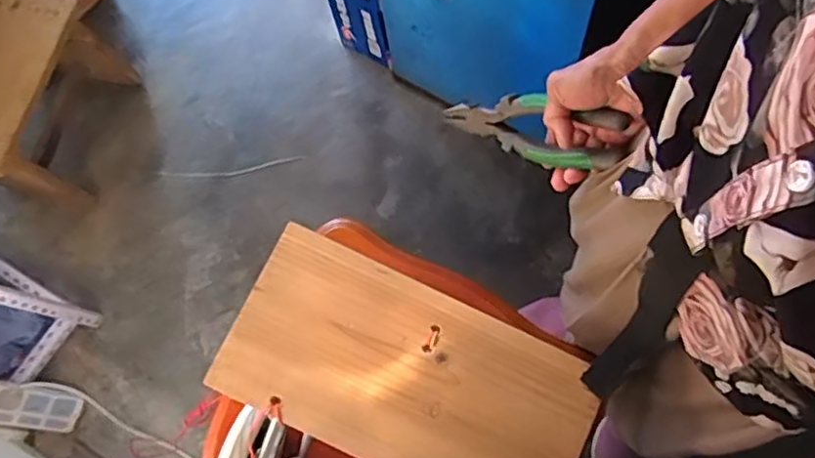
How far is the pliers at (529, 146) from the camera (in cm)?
59.2
